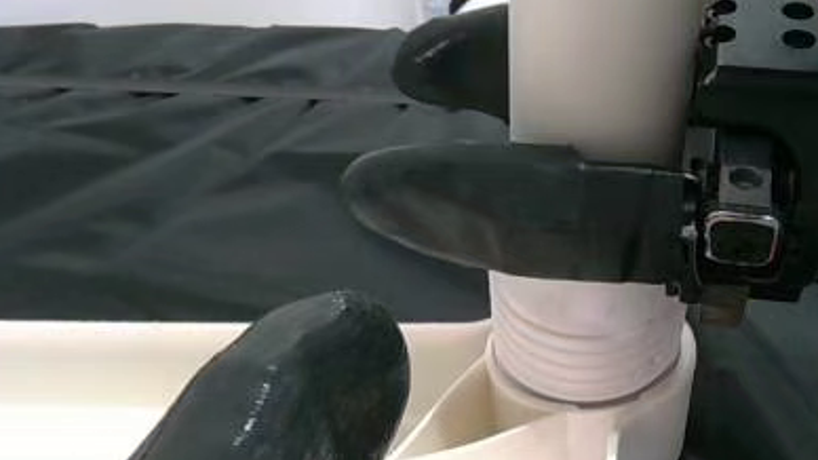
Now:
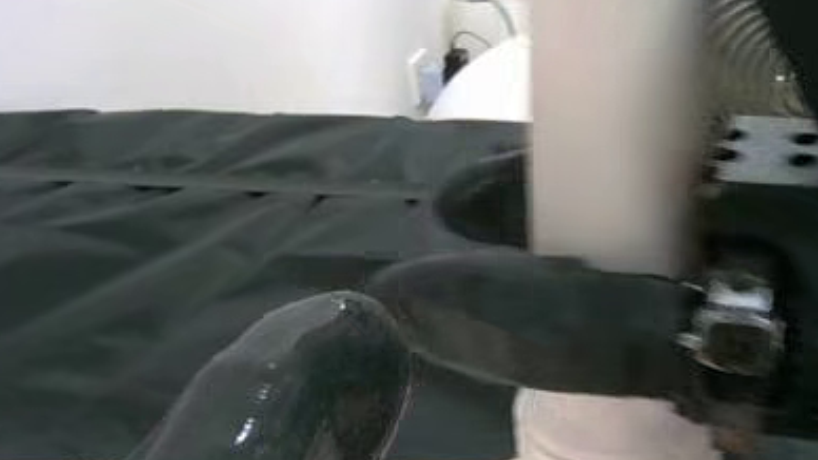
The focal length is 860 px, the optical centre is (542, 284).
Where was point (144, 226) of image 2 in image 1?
[141, 127]
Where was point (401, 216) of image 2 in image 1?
[393, 118]
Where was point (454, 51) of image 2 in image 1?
out of view
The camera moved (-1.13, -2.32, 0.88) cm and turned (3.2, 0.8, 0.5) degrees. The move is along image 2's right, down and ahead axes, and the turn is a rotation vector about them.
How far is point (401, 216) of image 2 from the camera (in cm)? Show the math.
Same point in image 1: (393, 118)
Lens distortion: small
Corrected for the turn = (393, 118) rotated by (-3.2, -0.8, -0.5) degrees = (381, 168)
Shift in y = 168 − 216 = -48 px
Pixels from centre = 168 − 284 = -116 px
Depth = (focal length × move down − pixels from centre × move ahead) ÷ shift = (860 × (-2.32) − (-116) × 0.88) ÷ (-48) = (-1995.2 − (-102.08)) ÷ (-48) = -1893.12 ÷ (-48) = 39.4 cm
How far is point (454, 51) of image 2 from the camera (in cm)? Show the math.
Same point in image 1: out of view, so can't triangulate
Depth by eye ≈ 128.5 cm
